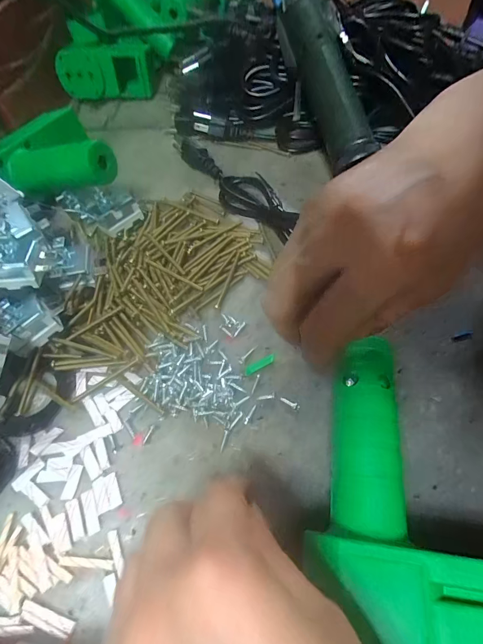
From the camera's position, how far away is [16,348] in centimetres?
24.9

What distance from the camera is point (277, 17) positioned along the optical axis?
1.130ft

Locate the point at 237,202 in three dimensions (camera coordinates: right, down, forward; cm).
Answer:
(-0.4, -11.4, 33.5)

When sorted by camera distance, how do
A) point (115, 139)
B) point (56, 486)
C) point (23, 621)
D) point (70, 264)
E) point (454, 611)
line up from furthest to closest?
point (115, 139), point (70, 264), point (56, 486), point (23, 621), point (454, 611)

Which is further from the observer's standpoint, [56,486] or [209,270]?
[209,270]

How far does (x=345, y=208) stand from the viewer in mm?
137

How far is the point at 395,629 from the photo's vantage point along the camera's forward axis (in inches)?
5.17

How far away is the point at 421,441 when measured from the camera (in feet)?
0.704

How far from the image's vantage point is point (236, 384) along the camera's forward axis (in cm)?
24.2

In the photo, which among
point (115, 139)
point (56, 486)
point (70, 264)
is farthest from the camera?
point (115, 139)

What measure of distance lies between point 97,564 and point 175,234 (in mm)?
245

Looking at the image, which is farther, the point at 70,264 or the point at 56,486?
the point at 70,264

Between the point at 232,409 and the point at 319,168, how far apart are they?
0.275m

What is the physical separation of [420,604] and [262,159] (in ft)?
1.272

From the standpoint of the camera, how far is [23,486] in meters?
0.216

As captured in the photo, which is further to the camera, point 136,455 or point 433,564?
point 136,455

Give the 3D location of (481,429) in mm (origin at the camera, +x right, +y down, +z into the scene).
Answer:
(146, 66, 216)

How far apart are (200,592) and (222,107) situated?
0.452 meters

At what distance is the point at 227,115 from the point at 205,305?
10.13 inches

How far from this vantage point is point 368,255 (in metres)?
0.133

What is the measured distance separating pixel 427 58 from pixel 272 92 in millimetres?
161

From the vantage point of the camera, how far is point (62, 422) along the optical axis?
23.6 centimetres

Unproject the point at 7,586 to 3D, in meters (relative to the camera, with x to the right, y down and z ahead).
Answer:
(-0.125, 0.141, 0.188)
